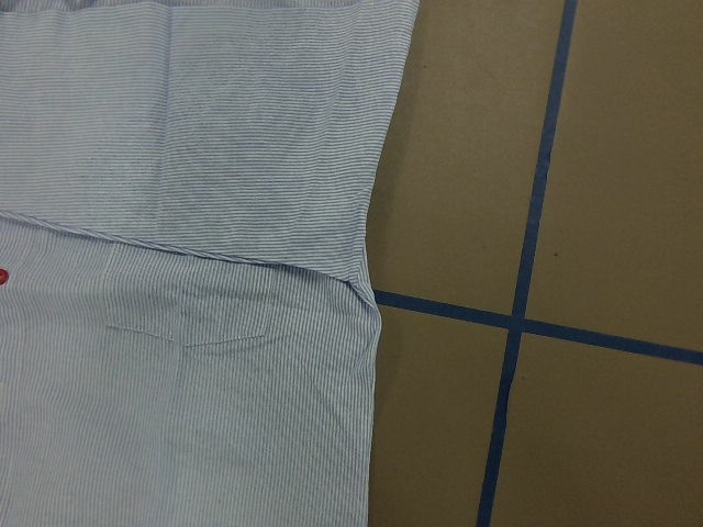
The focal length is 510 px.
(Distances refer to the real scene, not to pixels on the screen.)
1. how far away is pixel (498, 178) from pixel (133, 78)
Answer in a sentence.
The vector from pixel (133, 78) to pixel (498, 178) has a length of 0.282 m.
2. Depth to pixel (498, 178), please. Answer in a sentence.
The distance between the camera and pixel (498, 178) comes out to 0.388 m.
3. Between pixel (664, 397) and pixel (159, 329), how far is it? Answer in a sentence.
distance from pixel (159, 329) to pixel (664, 397) is roughly 0.373 m
